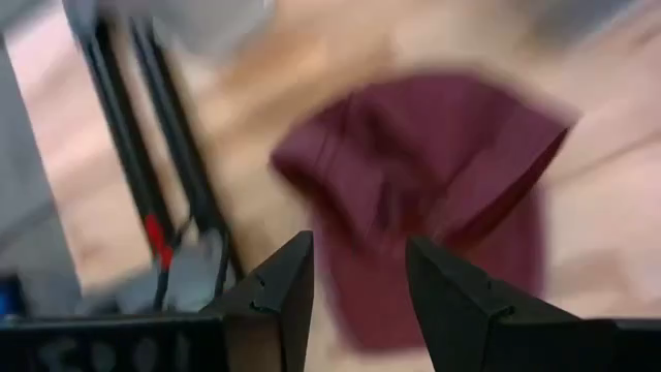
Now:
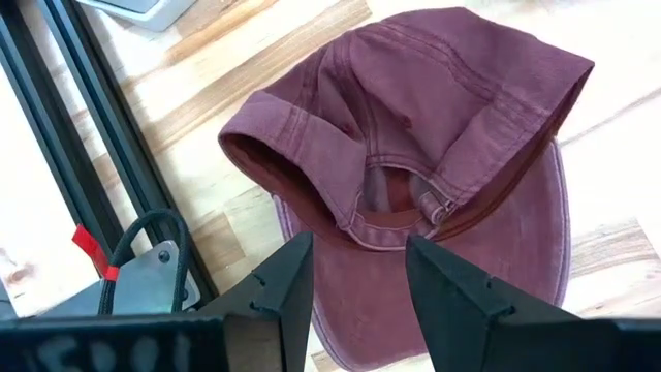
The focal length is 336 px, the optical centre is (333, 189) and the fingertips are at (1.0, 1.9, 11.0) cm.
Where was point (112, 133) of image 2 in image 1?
[175, 148]
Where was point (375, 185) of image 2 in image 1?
[389, 203]
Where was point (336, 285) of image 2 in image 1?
[352, 284]
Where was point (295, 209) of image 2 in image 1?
[323, 219]
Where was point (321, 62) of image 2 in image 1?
[351, 103]
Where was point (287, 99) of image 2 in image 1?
[323, 128]
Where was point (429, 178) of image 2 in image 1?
[434, 202]
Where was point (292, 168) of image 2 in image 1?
[322, 189]
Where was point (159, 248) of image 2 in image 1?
[204, 243]
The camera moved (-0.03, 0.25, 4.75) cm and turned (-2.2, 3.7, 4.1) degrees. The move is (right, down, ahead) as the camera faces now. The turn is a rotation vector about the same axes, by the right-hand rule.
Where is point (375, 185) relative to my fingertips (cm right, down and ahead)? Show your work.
Match in image 1: (389, 203)
Lens distortion: small
With the camera's turn undone = (389, 203) rotated by (2.2, -3.7, -4.1) degrees = (367, 187)
Disparity in x = 367 - 375 = -8 px, too small to triangulate
Depth ≈ 23.0 cm
Right of the camera = (x - centre x) × depth / focal length = (375 - 333) × 23.0 / 336 = 2.9 cm
Down from the camera = (y - centre y) × depth / focal length = (185 - 189) × 23.0 / 336 = -0.3 cm
From the fingertips = (right, down, depth) - fingertips = (2.9, -0.3, 23.0) - (1.0, 1.9, 11.0) = (1.9, -2.2, 12.0) cm
Between the fingers? no
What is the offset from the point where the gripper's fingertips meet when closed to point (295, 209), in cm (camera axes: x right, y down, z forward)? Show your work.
Match in image 1: (323, 219)
Lens distortion: small
With the camera's turn undone = (323, 219) rotated by (2.2, -3.7, -4.1) degrees = (303, 208)
Disparity in x = 303 - 295 = 8 px, too small to triangulate
Depth ≈ 17.9 cm
Right of the camera = (x - centre x) × depth / focal length = (295 - 333) × 17.9 / 336 = -2.0 cm
Down from the camera = (y - centre y) × depth / focal length = (209 - 189) × 17.9 / 336 = 1.1 cm
From the fingertips = (right, down, depth) - fingertips = (-2.0, 1.1, 17.9) - (1.0, 1.9, 11.0) = (-3.0, -0.8, 6.9) cm
Between the fingers? no
